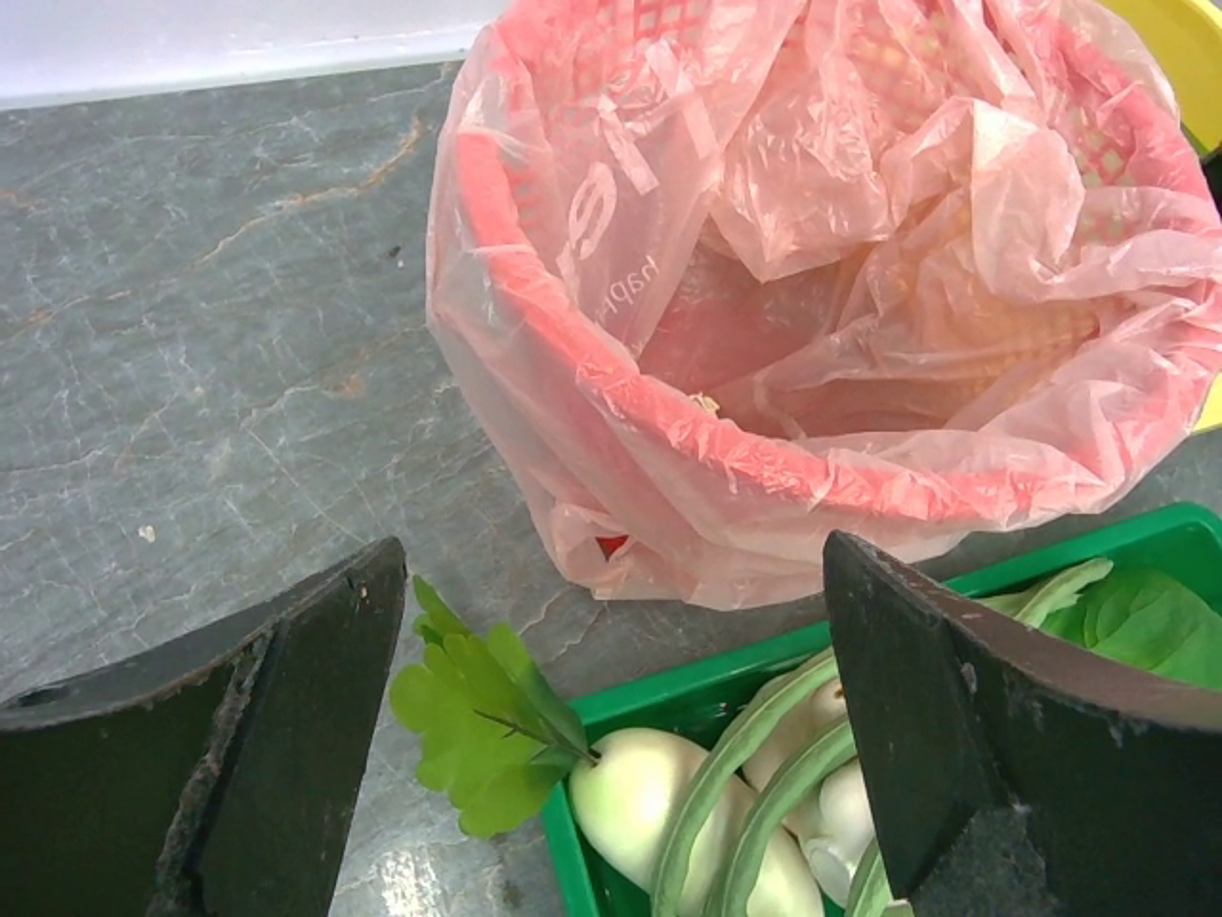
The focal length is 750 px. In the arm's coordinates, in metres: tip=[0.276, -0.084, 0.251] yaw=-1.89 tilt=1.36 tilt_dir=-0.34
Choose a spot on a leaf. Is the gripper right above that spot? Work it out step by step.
Leaf: at (503, 740)
Going straight down, the gripper lands at: (578, 711)
Offset right in the picture ≈ -0.028 m
Offset up in the picture ≈ -0.015 m
Picture right, in the arm's axes = (cos(yaw), sin(yaw)) = (cos(-1.89), sin(-1.89)) = (-0.314, -0.949)
Picture up, in the arm's axes = (-sin(yaw), cos(yaw)) = (0.949, -0.314)
Move = offset right · picture right + offset up · picture up = -0.028 · (-0.314, -0.949) + (-0.015) · (0.949, -0.314) = (-0.005, 0.031) m
Target = tip + move = (0.276, -0.084) + (-0.005, 0.031) = (0.271, -0.053) m
Length of the move = √((-0.005)² + 0.031²) = 0.031 m
Lined up (within 0.02 m)? 0.031 ≥ 0.02, so no
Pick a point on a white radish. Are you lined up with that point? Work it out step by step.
White radish: at (625, 793)
Going straight down, the gripper lands at: (578, 711)
Offset right in the picture ≈ 0.018 m
Offset up in the picture ≈ -0.031 m
Picture right, in the arm's axes = (cos(yaw), sin(yaw)) = (cos(-1.89), sin(-1.89)) = (-0.314, -0.949)
Picture up, in the arm's axes = (-sin(yaw), cos(yaw)) = (0.949, -0.314)
Move = offset right · picture right + offset up · picture up = 0.018 · (-0.314, -0.949) + (-0.031) · (0.949, -0.314) = (-0.035, -0.007) m
Target = tip + move = (0.276, -0.084) + (-0.035, -0.007) = (0.241, -0.091) m
Length of the move = √((-0.035)² + (-0.007)²) = 0.036 m
Lined up (within 0.02 m)? 0.036 ≥ 0.02, so no
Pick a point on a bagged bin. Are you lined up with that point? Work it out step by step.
Bagged bin: at (791, 272)
Going straight down, the gripper lands at: (578, 711)
Offset right in the picture ≈ 0.092 m
Offset up in the picture ≈ 0.186 m
Picture right, in the arm's axes = (cos(yaw), sin(yaw)) = (cos(-1.89), sin(-1.89)) = (-0.314, -0.949)
Picture up, in the arm's axes = (-sin(yaw), cos(yaw)) = (0.949, -0.314)
Move = offset right · picture right + offset up · picture up = 0.092 · (-0.314, -0.949) + 0.186 · (0.949, -0.314) = (0.148, -0.146) m
Target = tip + move = (0.276, -0.084) + (0.148, -0.146) = (0.424, -0.230) m
Length of the move = √(0.148² + (-0.146)²) = 0.208 m
Lined up (within 0.02 m)? 0.208 ≥ 0.02, so no
